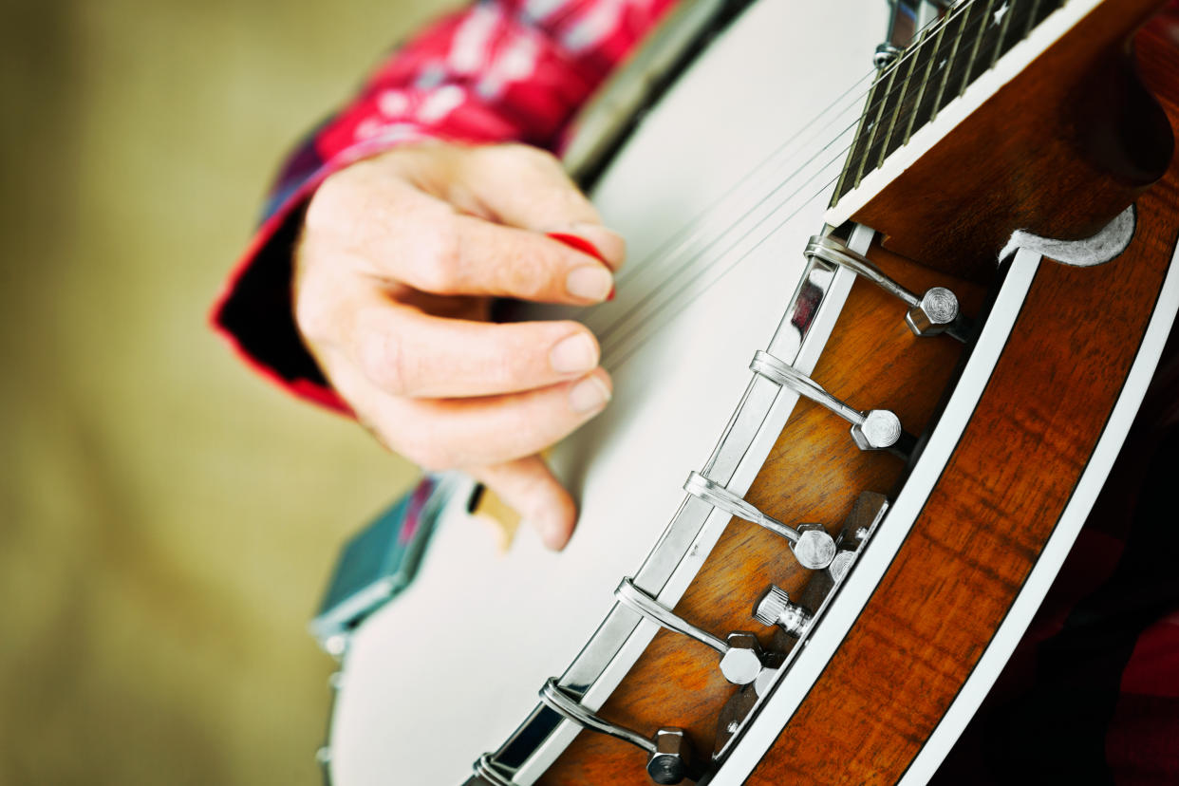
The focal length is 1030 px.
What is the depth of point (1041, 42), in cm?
23.9
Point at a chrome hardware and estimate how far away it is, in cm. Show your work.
Location: (862, 423)
Edges: (754, 357), (909, 449)
Apparent span = √((909 − 754)² + (449 − 357)²) = 180 px
True span ≈ 4.9 cm
Depth = focal length × true span / apparent span = 1030 × 4.9 / 180 = 28.0 cm
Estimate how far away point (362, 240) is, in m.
0.391
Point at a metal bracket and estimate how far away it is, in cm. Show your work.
Location: (735, 506)
Edges: (686, 479), (833, 557)
Apparent span = √((833 − 686)² + (557 − 479)²) = 166 px
True span ≈ 4.5 cm
Depth = focal length × true span / apparent span = 1030 × 4.5 / 166 = 27.9 cm
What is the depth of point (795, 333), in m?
0.280
